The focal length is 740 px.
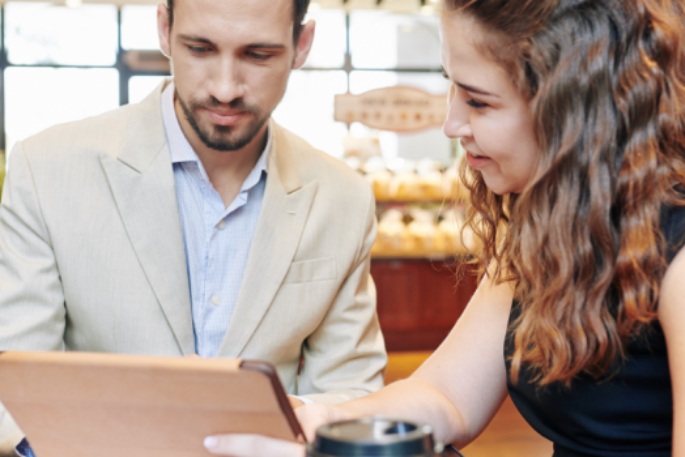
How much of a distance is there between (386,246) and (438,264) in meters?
0.42

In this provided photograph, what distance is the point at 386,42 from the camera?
9449mm

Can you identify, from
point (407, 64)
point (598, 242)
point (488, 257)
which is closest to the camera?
point (598, 242)

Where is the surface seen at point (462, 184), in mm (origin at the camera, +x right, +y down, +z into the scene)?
(236, -86, 1461)

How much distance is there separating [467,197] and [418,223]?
4276 mm

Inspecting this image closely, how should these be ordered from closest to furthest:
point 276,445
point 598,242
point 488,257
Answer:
point 276,445 → point 598,242 → point 488,257

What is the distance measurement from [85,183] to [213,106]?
32 cm

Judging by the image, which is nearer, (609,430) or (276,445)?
(276,445)

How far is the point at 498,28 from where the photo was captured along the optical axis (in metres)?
1.02

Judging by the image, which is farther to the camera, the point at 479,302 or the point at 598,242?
the point at 479,302

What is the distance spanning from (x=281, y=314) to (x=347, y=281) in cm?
20

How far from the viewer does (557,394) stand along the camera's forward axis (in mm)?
1092

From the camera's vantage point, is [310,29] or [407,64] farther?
[407,64]

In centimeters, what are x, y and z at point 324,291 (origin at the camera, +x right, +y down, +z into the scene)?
(-4, 14, 167)

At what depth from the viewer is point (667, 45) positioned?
968 mm

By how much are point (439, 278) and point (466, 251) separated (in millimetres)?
4310

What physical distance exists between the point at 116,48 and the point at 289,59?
7961 millimetres

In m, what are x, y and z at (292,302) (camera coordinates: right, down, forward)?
(-0.11, 0.16, 1.63)

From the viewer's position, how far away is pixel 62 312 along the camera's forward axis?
1545 millimetres

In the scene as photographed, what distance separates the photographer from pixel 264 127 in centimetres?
177

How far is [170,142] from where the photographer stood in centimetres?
165

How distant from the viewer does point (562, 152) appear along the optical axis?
98 cm

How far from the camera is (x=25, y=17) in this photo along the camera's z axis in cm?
887
